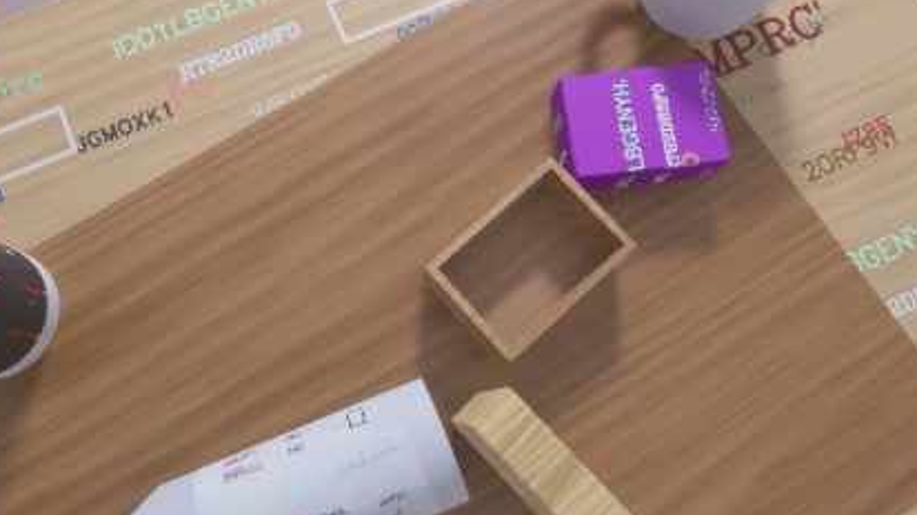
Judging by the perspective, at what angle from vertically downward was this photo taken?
roughly 11°
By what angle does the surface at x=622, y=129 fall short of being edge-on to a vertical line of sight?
roughly 90°
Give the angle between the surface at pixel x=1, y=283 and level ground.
roughly 90°
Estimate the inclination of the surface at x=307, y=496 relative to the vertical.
roughly 88°
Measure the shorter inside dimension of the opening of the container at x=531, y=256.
roughly 2 in
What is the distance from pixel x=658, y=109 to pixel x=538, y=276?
roughly 4 in
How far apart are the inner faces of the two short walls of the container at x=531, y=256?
roughly 3 in
